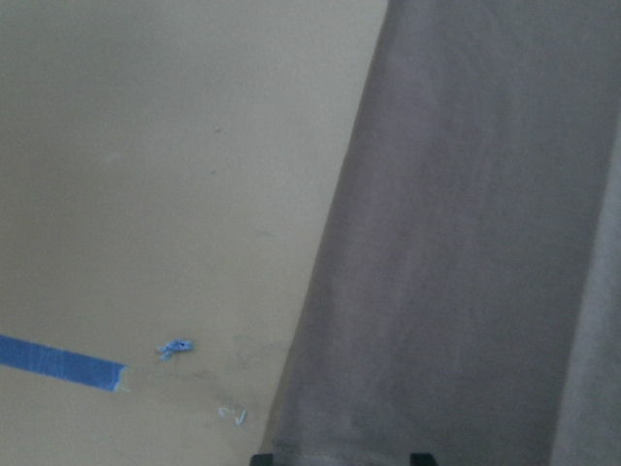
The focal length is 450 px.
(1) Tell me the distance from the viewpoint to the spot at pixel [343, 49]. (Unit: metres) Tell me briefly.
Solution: About 0.181 m.
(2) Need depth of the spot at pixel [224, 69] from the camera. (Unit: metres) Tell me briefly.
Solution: 0.177 m or so.
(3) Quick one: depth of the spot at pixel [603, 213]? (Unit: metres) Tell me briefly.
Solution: 0.180 m or so.
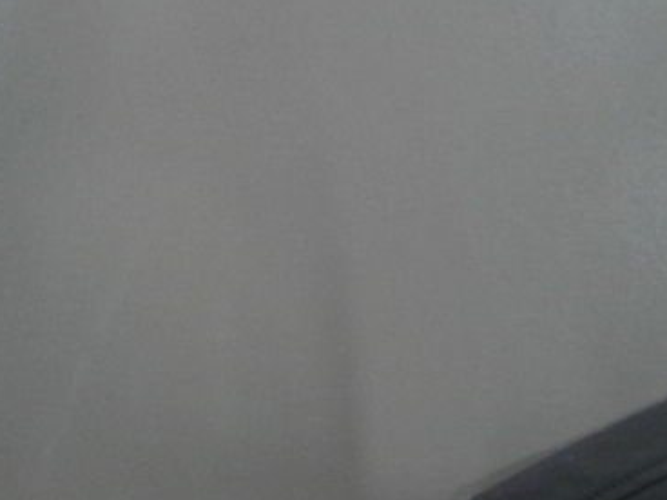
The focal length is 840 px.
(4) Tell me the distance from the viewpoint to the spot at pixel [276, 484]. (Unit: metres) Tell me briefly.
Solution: About 0.211 m.
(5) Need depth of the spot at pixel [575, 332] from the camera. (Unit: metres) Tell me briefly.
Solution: 0.222 m or so.
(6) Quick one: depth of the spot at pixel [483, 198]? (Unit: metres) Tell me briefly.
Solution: 0.235 m or so.
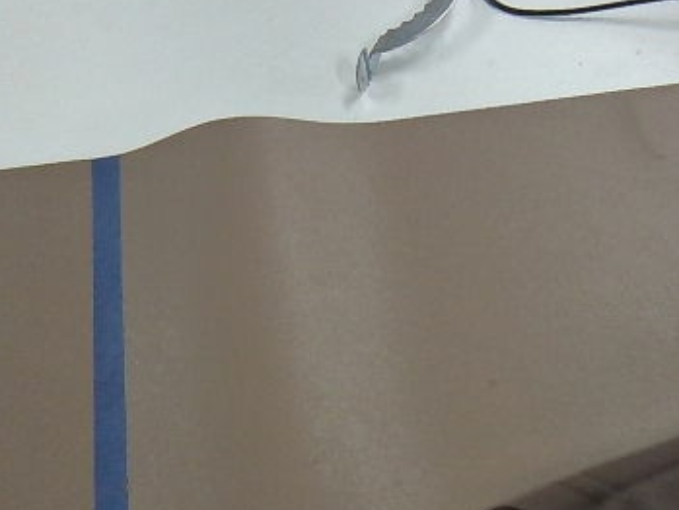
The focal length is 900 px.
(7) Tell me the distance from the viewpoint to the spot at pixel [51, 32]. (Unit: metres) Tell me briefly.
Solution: About 0.548 m.
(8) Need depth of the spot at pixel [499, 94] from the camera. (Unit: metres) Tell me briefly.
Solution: 0.502 m or so.
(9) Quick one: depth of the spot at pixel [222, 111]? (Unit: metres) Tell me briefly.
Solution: 0.506 m or so.
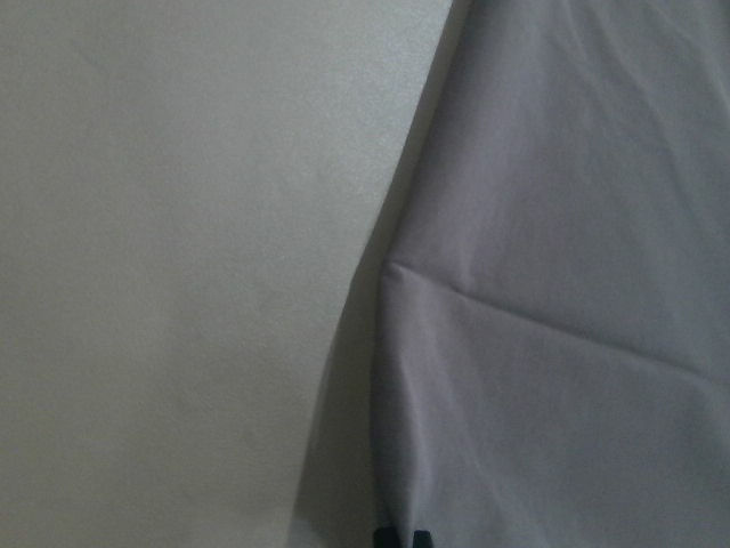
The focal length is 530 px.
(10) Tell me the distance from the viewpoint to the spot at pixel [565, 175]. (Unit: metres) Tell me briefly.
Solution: About 0.220 m.
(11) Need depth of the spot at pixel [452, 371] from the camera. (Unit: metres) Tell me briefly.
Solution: 0.187 m or so.
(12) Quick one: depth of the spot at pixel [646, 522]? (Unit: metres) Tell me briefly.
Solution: 0.231 m or so.
